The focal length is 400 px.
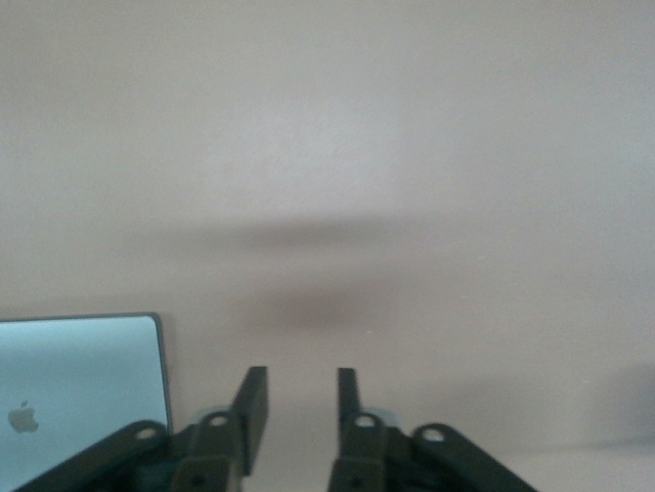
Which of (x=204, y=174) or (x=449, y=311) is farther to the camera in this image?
(x=449, y=311)

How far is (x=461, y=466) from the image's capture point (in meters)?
0.096

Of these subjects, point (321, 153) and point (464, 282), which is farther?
point (464, 282)

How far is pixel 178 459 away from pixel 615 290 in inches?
19.79

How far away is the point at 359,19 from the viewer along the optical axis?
0.394 meters

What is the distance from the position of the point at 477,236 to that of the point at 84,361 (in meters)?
0.448

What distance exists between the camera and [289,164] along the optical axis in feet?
1.352

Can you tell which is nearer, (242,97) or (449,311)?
(242,97)

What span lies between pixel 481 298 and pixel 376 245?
0.442 ft

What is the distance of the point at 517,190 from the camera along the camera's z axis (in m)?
0.427

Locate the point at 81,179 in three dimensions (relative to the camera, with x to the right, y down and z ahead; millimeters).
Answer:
(-257, -70, 405)

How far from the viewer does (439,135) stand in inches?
16.32

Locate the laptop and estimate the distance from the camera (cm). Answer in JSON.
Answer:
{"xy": [80, 390], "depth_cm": 42.9}

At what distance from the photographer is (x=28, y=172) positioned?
0.402 meters

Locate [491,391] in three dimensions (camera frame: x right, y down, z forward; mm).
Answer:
(189, 168, 460)

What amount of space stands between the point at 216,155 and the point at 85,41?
0.166 m

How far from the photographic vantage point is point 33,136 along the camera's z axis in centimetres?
39.7

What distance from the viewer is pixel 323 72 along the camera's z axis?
400mm
